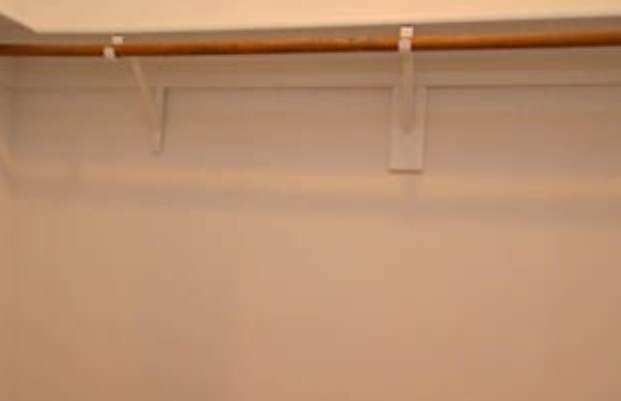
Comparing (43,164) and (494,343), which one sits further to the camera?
(43,164)

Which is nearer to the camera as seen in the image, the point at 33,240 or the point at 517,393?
the point at 517,393

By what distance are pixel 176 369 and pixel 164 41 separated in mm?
1070

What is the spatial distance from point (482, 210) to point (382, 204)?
302mm

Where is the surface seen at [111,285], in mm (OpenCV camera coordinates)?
(-702, 301, 1959)

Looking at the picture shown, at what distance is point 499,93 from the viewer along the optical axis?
1758mm

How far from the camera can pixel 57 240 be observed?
200cm

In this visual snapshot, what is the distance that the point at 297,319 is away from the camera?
72.5 inches

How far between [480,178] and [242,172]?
2.47 ft

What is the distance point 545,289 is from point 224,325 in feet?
3.31

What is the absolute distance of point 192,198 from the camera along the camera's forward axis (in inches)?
75.7

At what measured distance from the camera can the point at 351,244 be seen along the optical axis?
5.97ft

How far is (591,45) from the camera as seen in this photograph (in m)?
1.45

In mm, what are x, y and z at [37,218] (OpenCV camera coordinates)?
(-992, 69, 2023)

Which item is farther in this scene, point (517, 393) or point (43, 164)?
point (43, 164)

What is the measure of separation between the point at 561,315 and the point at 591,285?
12cm

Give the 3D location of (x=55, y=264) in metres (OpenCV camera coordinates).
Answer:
(-0.92, 0.24, 2.00)

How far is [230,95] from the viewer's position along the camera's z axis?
1914 millimetres

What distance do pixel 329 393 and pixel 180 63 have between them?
1.19 metres

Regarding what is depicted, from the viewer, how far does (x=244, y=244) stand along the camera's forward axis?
1.88 meters

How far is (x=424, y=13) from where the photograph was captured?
179 centimetres
